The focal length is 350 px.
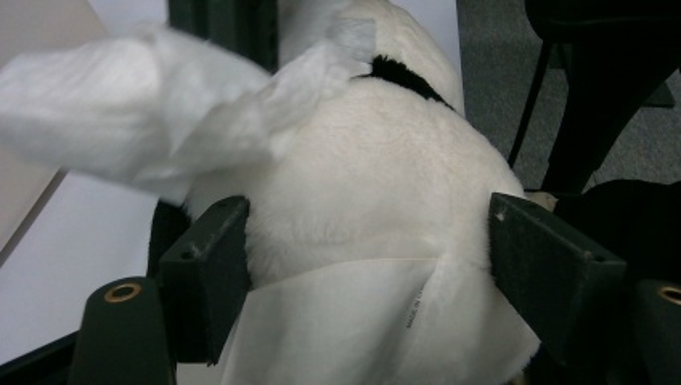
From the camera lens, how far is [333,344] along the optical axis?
0.082 m

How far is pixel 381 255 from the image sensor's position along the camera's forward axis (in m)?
0.086

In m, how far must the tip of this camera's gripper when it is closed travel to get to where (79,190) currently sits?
0.250

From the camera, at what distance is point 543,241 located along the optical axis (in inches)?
2.85

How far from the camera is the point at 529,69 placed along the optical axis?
1.248 m

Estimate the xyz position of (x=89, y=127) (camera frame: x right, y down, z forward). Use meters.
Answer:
(-0.053, -0.014, 0.073)

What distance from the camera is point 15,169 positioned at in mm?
227

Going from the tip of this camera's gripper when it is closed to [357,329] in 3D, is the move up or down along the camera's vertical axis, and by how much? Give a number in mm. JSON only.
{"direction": "down", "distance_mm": 25}

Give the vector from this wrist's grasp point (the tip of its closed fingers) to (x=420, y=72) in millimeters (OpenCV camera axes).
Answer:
(23, -57, 32)

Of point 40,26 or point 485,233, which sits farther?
point 40,26

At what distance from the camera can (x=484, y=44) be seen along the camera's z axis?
1.325 metres

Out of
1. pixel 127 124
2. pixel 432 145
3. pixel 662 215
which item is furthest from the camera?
pixel 662 215

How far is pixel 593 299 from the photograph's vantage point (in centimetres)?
6.3

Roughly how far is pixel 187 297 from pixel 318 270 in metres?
0.031

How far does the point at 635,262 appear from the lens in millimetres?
271

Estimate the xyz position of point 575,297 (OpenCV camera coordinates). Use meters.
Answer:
(0.044, 0.020, 0.064)

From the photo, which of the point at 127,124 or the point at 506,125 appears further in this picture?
the point at 506,125

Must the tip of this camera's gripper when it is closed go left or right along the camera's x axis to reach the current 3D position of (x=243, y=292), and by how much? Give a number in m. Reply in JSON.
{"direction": "left", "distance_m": 0.034}

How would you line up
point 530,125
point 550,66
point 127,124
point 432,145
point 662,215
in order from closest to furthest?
point 127,124, point 432,145, point 662,215, point 530,125, point 550,66

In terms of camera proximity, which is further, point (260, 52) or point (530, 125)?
point (530, 125)

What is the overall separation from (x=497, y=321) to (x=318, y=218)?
2.16 inches

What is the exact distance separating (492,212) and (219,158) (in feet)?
0.241

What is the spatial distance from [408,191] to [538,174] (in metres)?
1.108

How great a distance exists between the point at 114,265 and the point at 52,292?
0.130 ft

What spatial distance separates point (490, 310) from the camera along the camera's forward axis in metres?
0.091

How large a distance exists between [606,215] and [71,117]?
0.408 m

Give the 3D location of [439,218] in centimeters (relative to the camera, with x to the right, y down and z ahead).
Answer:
(2.5, 0.7, 9.0)
